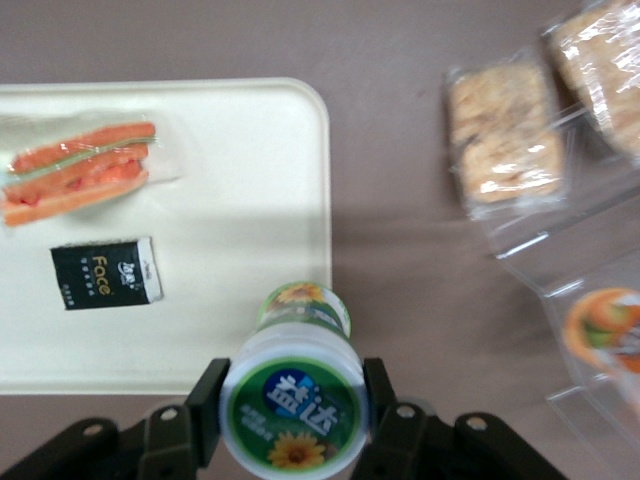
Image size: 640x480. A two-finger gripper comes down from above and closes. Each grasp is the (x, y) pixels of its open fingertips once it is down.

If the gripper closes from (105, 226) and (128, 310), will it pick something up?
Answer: Yes

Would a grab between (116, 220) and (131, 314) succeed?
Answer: Yes

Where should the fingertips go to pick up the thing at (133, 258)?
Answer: [[105, 227], [122, 310]]

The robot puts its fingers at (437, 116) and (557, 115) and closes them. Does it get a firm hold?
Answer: Yes

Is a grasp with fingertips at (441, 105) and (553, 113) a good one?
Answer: Yes

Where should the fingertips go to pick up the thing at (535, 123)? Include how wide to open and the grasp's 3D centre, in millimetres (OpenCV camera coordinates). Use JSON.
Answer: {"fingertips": [[439, 150], [559, 120]], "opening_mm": 87, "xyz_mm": [126, -76, 278]}

